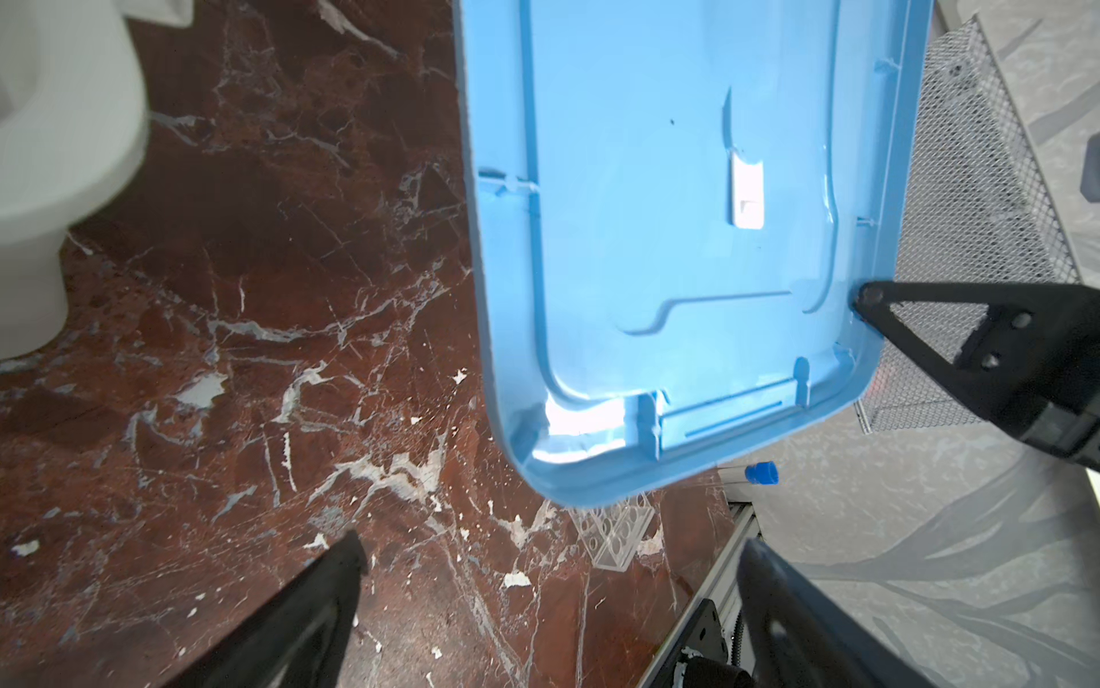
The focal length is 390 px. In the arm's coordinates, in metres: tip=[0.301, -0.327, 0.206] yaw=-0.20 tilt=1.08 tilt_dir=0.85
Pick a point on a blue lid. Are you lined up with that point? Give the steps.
Blue lid: at (689, 141)
Spot straight below the gripper: (312, 541)
Error right in the picture: about 0.034 m
Error up in the picture: about 0.127 m
Picture right, in the arm's axes = (cos(yaw), sin(yaw)) = (cos(-0.20), sin(-0.20)) = (0.980, -0.199)
Picture up, in the arm's axes = (-sin(yaw), cos(yaw)) = (0.199, 0.980)
Move = error right * picture right + error up * picture up = 0.034 * (0.980, -0.199) + 0.127 * (0.199, 0.980) = (0.059, 0.118) m
New position = tip + move = (0.301, -0.327) + (0.059, 0.118) = (0.360, -0.209) m
Length of the move = sqrt(0.059^2 + 0.118^2) = 0.132 m
Lined up (within 0.02 m)? 0.132 >= 0.02, so no
